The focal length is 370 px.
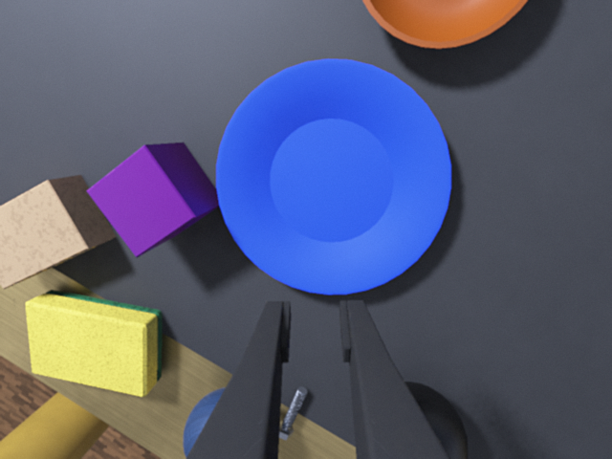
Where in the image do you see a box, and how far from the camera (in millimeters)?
(49, 229), 251 millimeters

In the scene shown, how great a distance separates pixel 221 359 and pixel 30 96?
0.776 ft

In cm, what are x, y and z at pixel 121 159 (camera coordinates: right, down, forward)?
(-13.1, -5.0, 26.3)

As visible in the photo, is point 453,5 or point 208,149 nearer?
point 453,5

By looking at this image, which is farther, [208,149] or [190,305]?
[190,305]

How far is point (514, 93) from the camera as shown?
216 millimetres

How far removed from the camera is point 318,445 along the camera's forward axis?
30.5 cm

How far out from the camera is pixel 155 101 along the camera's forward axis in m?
0.249

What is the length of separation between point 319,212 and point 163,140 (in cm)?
11.9

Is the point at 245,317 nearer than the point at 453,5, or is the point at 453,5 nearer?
the point at 453,5

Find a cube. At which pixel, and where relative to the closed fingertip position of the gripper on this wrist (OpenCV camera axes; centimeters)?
(155, 195), offset (-9.0, -4.8, 8.0)

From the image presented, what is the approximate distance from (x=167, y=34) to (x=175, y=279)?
16.9cm

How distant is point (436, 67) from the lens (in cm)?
21.9

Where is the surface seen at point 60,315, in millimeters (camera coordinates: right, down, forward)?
(-182, 63, 275)

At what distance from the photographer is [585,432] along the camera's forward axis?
26.4 cm

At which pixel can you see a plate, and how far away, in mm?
(333, 176), 240 mm

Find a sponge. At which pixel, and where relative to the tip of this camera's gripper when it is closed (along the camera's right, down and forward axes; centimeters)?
[95,341], offset (-16.1, 5.6, 14.4)

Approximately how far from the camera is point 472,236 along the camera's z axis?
0.241m

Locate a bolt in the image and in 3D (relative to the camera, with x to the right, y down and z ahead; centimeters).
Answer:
[292, 414], at (-1.1, 14.3, 28.6)

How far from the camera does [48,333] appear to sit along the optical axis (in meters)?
0.282

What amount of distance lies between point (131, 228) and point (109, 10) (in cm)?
14.2

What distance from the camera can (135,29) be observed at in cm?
23.9
